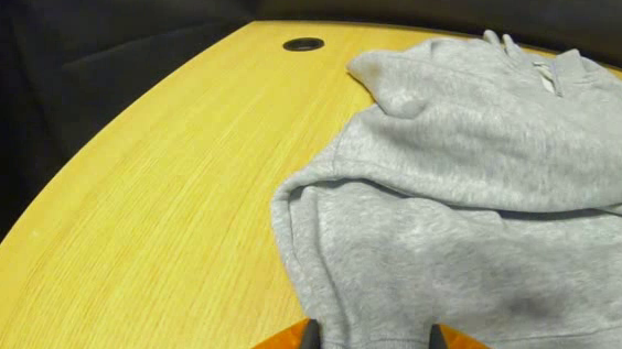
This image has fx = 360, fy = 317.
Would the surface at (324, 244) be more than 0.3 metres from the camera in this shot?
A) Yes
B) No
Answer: B)
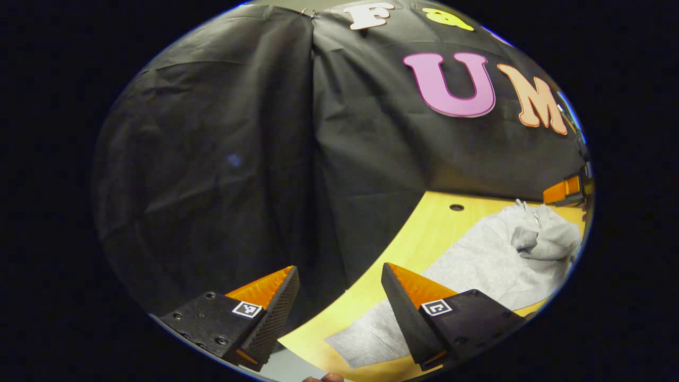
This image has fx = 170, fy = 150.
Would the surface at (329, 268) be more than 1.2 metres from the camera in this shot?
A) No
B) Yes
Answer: A)
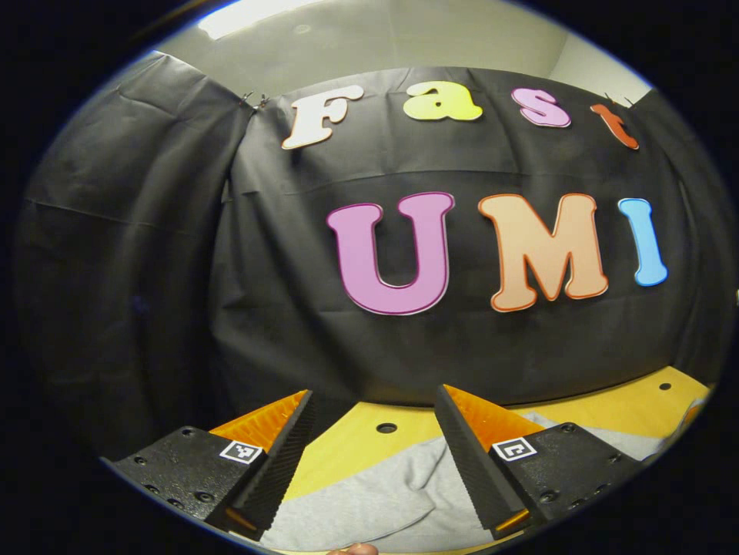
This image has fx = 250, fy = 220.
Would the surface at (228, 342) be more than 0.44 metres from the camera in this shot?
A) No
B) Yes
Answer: B)
